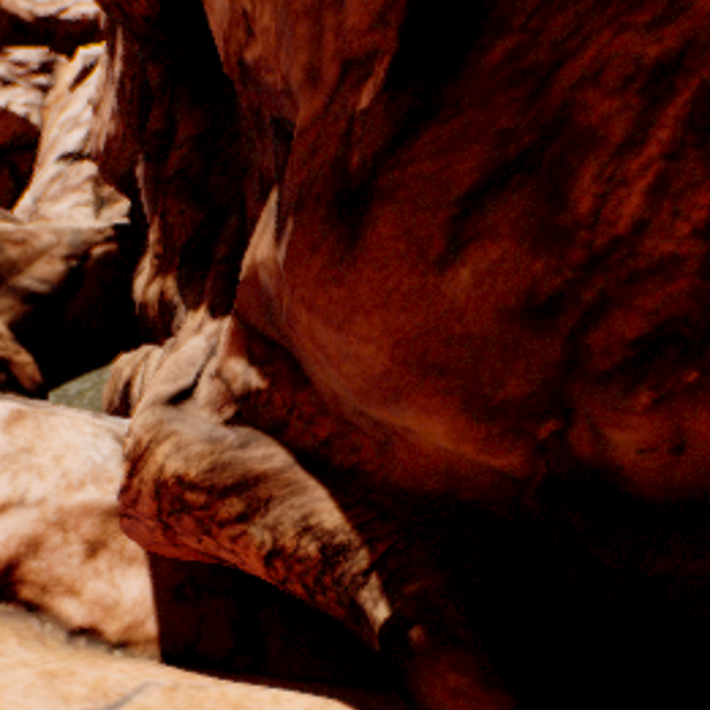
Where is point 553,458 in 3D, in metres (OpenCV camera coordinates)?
(1.59, 0.87, 6.93)

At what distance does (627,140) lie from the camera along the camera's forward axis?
18.5ft

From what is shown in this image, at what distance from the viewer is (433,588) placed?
688cm

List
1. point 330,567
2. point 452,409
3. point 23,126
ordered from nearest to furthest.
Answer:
1. point 452,409
2. point 330,567
3. point 23,126

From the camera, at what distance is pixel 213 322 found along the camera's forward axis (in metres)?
11.5

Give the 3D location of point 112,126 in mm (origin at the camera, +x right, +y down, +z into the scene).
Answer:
(-5485, -4932, 20902)

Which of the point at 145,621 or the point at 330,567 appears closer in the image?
the point at 330,567

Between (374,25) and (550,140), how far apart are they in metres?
1.69

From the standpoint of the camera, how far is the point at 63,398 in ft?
66.5

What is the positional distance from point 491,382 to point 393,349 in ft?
2.78

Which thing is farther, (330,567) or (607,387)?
(330,567)

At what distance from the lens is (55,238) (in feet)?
72.3

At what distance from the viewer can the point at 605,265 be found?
588 centimetres

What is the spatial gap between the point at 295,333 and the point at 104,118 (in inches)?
585

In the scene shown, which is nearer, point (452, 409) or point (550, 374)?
point (550, 374)

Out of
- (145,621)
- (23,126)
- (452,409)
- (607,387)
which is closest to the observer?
(607,387)

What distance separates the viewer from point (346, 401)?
28.2 ft

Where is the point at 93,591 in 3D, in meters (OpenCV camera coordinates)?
(-3.38, 3.09, 10.84)

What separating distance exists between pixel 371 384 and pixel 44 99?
31.1 metres

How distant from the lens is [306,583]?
8.41m

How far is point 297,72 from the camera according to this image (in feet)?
25.3

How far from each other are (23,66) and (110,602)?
30042mm

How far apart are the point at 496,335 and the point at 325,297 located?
1551 millimetres
